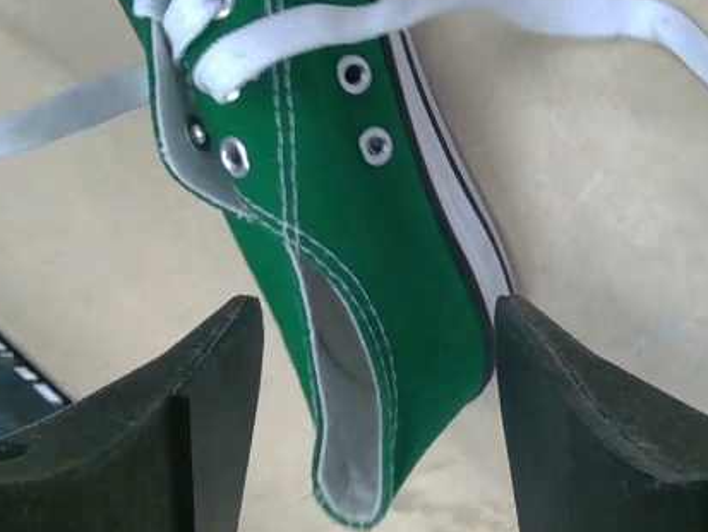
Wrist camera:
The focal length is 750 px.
How far does the spot at pixel <424, 342> lie from the point of view of this shot?
Answer: About 17.7 cm from the camera.
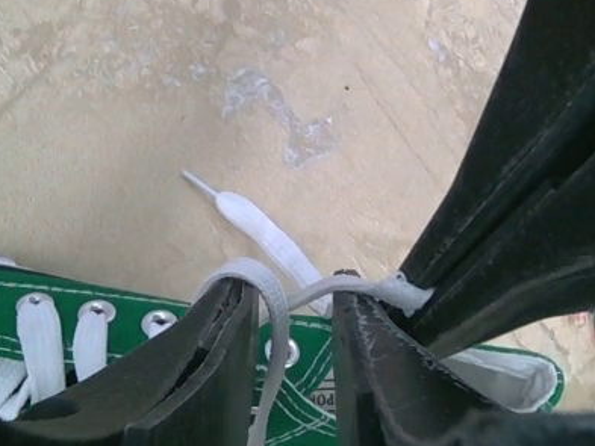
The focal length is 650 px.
How far does the spot at pixel <115, 422> lie from the point of view of this shot?
Answer: About 6.8 cm from the camera.
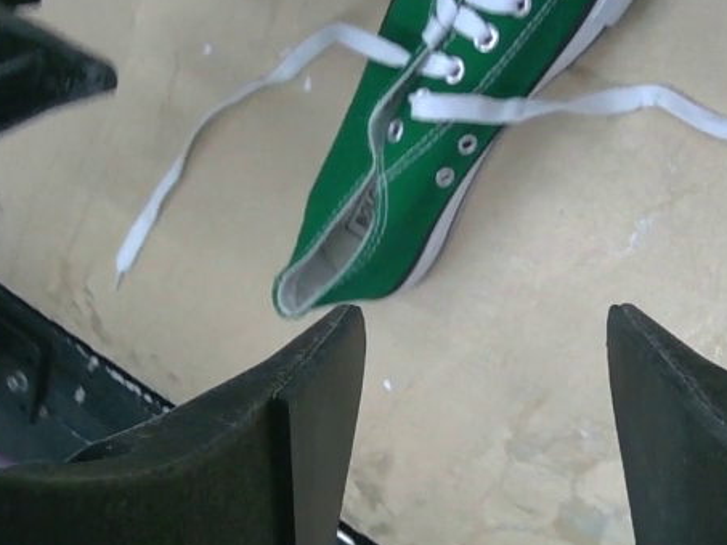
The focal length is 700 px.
How far does the spot at pixel <490, 340> lie from the point of view of this shot?
Answer: About 34.2 cm from the camera.
